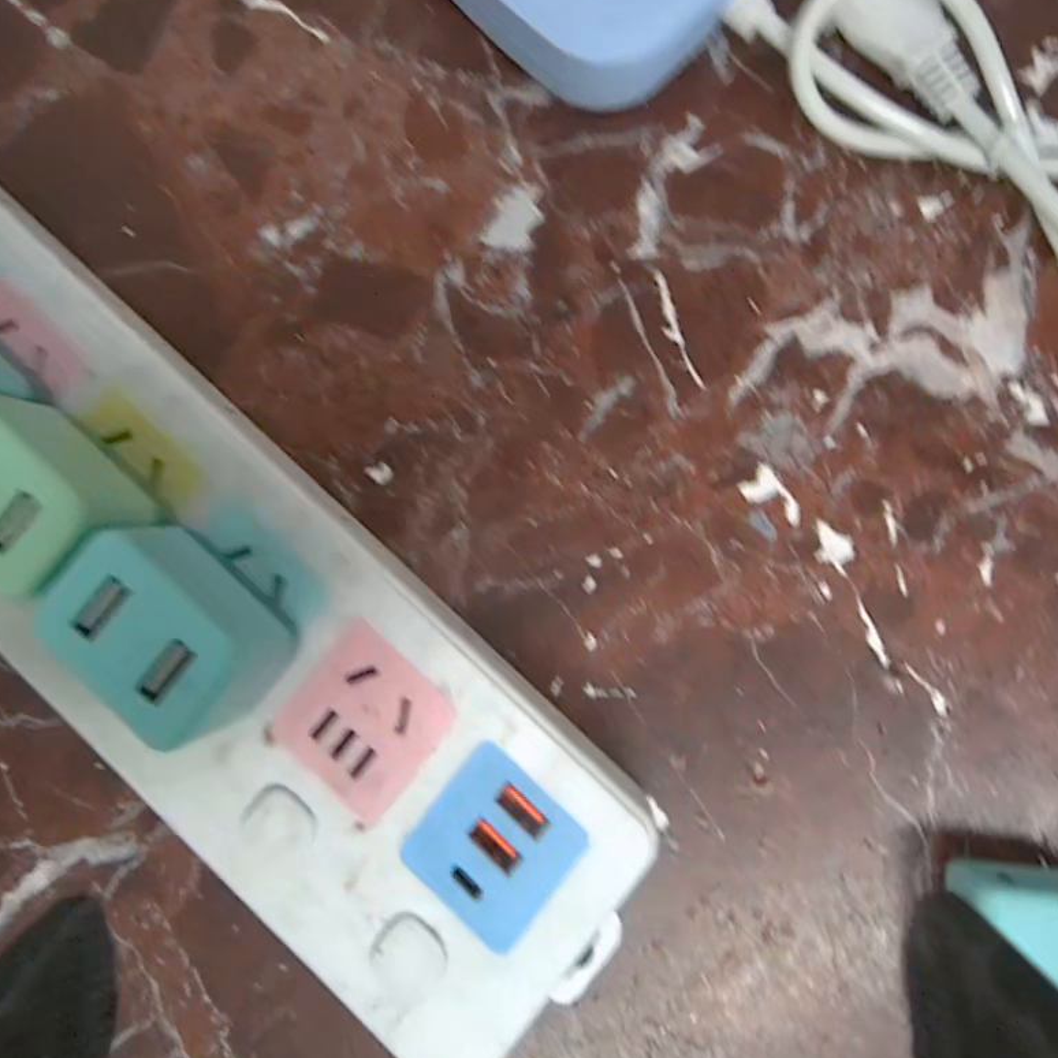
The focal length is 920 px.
Input: If the camera were centred on the long white power strip and should pan to centre the blue square socket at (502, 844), which pan direction would be an error, left or right?
Output: Left.
Input: In the camera image, which way does the gripper travel when it goes straight from the blue square socket over to the long white power strip: right or left?
Output: Left.
